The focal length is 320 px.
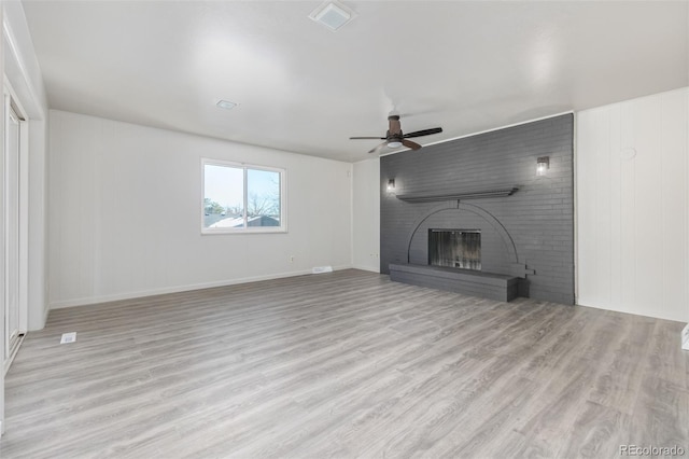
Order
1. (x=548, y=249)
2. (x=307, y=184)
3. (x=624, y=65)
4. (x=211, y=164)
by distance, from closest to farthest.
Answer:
(x=624, y=65) < (x=548, y=249) < (x=211, y=164) < (x=307, y=184)

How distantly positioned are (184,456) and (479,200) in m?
5.08

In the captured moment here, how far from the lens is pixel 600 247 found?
4.18 meters

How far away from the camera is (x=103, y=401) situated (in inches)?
79.3

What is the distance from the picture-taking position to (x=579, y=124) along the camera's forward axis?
14.1ft

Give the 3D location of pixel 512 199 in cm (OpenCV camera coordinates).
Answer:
(260, -46, 489)

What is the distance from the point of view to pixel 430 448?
1588 millimetres

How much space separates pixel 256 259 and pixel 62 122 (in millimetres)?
3457

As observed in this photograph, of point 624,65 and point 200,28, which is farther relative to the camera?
point 624,65

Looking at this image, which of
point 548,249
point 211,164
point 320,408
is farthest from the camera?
point 211,164

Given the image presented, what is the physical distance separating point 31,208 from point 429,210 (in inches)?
220

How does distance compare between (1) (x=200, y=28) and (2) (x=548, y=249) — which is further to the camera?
(2) (x=548, y=249)

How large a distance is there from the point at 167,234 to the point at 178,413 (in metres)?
3.82

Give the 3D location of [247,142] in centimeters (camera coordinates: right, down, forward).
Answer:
(-181, -161, 589)

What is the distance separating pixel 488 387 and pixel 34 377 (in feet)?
10.7

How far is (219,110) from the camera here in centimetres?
421

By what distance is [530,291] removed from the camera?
4.68 m

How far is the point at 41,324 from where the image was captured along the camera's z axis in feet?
11.0

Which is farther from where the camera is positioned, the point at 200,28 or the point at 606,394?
the point at 200,28

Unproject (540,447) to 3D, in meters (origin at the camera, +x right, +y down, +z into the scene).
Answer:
(0.99, 1.10, 1.59)

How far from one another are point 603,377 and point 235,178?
571 centimetres

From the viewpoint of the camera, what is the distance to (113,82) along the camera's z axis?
11.1ft

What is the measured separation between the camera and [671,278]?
3654 millimetres
